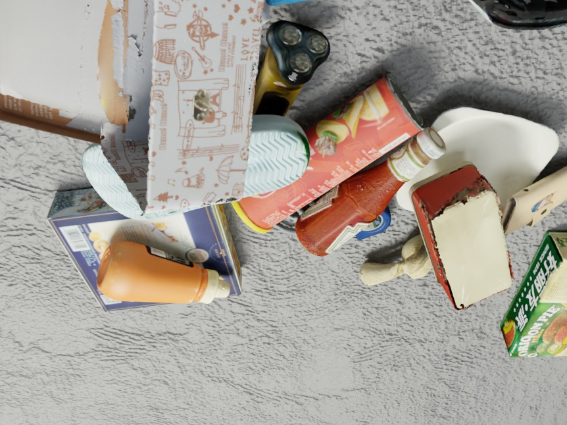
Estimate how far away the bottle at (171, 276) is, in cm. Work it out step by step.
Edges: (100, 264), (228, 296)
Real size across the line of sight ≈ 15.4 cm
Apparent size = √((228 − 100)² + (296 − 264)²) = 132 px
Focal length ≈ 600 px
Depth = focal length × real size / apparent size = 600 × 15.4 / 132 = 70.0 cm
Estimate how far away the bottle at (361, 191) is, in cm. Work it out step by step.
Edges: (300, 241), (445, 144)
Real size across the line of sight ≈ 19.8 cm
Apparent size = √((445 − 300)² + (241 − 144)²) = 174 px
Depth = focal length × real size / apparent size = 600 × 19.8 / 174 = 68.3 cm
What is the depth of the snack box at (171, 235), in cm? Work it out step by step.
Edges: (64, 247), (235, 249)
Real size across the line of sight ≈ 20.9 cm
Apparent size = √((235 − 64)² + (249 − 247)²) = 171 px
Depth = focal length × real size / apparent size = 600 × 20.9 / 171 = 73.3 cm
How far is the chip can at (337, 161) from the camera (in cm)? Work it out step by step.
Edges: (237, 213), (407, 100)
Real size across the line of sight ≈ 21.8 cm
Apparent size = √((407 − 237)² + (213 − 100)²) = 204 px
Depth = focal length × real size / apparent size = 600 × 21.8 / 204 = 64.1 cm
